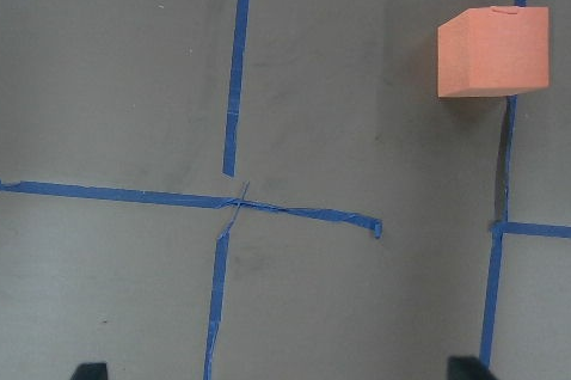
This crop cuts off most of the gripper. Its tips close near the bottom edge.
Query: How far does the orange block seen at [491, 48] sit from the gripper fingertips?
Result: Roughly 345mm
